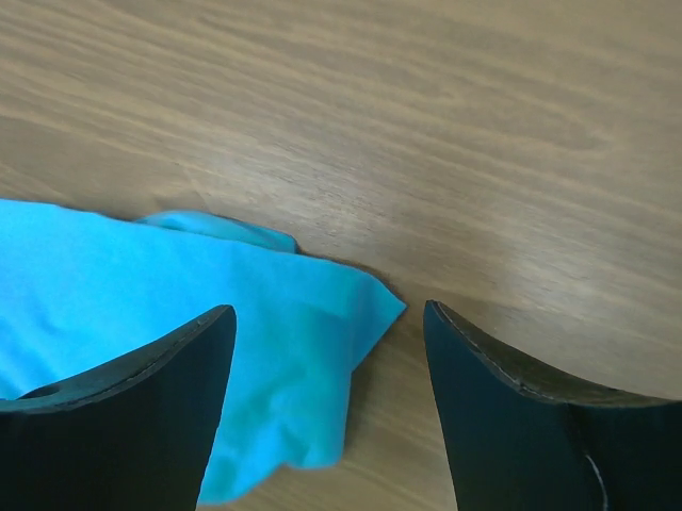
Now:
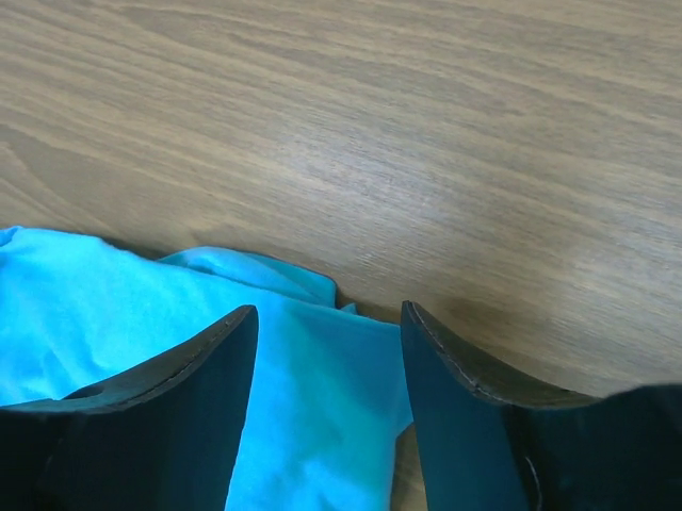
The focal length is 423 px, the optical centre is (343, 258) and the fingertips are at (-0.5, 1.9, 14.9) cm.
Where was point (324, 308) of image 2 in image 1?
[288, 256]
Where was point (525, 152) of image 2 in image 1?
[454, 127]
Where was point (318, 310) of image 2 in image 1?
[283, 257]
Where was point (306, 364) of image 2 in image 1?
[272, 307]
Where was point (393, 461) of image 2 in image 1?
[349, 390]
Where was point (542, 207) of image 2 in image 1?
[469, 171]
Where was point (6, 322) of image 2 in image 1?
out of view
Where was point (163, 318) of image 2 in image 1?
[132, 273]
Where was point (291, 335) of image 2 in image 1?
[259, 280]
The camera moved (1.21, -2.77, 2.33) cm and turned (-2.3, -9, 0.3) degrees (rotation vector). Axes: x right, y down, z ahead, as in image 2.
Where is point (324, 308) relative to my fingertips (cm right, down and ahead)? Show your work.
Same point in image 1: (288, 256)
Lens distortion: small
Corrected for the turn = (288, 256) rotated by (2.3, 9, -0.3) degrees = (355, 239)
Parallax in y = 239 - 308 = -69 px
Pixels from centre = 239 - 258 = -19 px
Depth = (focal length * move down - pixels from centre * move ahead) / parallax = (423 * (-2.77) - (-19) * 2.33) / (-69) = (-1171.71 - (-44.27)) / (-69) = -1127.44 / (-69) = 16.3 cm
Right of the camera = (x - centre x) * depth / focal length = (324 - 343) * 16.3 / 423 = -0.7 cm
Down from the camera = (y - centre y) * depth / focal length = (308 - 258) * 16.3 / 423 = 1.9 cm
From the fingertips = (right, down, depth) - fingertips = (-0.7, 1.9, 16.3) - (-0.5, 1.9, 14.9) = (-0.2, 0.0, 1.4) cm
Would the fingertips close on that exact spot? maybe
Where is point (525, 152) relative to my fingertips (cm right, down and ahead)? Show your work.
Same point in image 1: (454, 127)
Lens distortion: small
Corrected for the turn = (454, 127) rotated by (2.3, 9, -0.3) degrees = (530, 99)
Parallax in y = 99 - 152 = -53 px
Pixels from centre = 99 - 258 = -159 px
Depth = (focal length * move down - pixels from centre * move ahead) / parallax = (423 * (-2.77) - (-159) * 2.33) / (-53) = (-1171.71 - (-370.47)) / (-53) = -801.24 / (-53) = 15.1 cm
Right of the camera = (x - centre x) * depth / focal length = (525 - 343) * 15.1 / 423 = 6.5 cm
Down from the camera = (y - centre y) * depth / focal length = (152 - 258) * 15.1 / 423 = -3.8 cm
From the fingertips = (right, down, depth) - fingertips = (6.5, -3.8, 15.1) - (-0.5, 1.9, 14.9) = (7.0, -5.7, 0.2) cm
Would the fingertips close on that exact spot? no
